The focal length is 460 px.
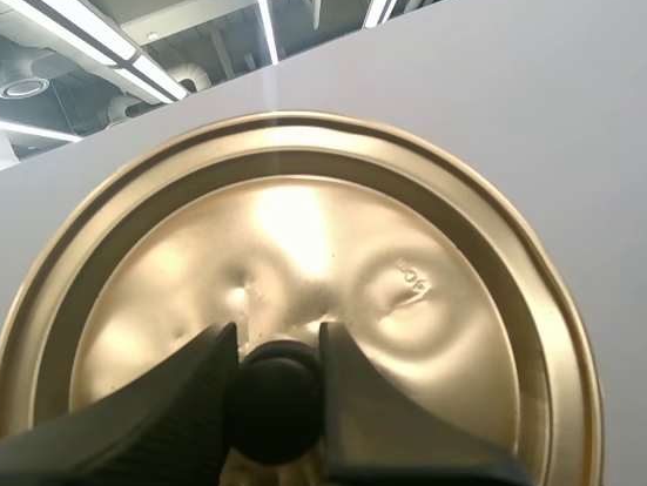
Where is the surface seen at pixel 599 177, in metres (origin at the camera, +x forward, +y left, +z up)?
(0.332, -0.205, 0.049)

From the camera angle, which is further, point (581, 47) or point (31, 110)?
point (31, 110)

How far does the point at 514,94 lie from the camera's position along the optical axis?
0.352 metres

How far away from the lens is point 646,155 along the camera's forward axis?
0.333m

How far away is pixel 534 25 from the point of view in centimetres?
36.7

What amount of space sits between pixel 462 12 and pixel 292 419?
37.5 cm

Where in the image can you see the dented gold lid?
(413, 301)

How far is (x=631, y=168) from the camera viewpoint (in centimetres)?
33.2

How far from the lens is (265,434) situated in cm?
10.8

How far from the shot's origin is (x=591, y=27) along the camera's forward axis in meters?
0.364

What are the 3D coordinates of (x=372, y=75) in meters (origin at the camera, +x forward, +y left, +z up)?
(0.358, -0.039, 0.134)

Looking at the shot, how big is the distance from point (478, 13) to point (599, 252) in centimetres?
21.7

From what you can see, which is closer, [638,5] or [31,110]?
[638,5]

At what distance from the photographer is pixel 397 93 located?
13.94 inches

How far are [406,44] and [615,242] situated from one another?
220 mm

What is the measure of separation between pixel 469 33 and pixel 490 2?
0.038 metres

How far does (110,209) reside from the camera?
143 mm
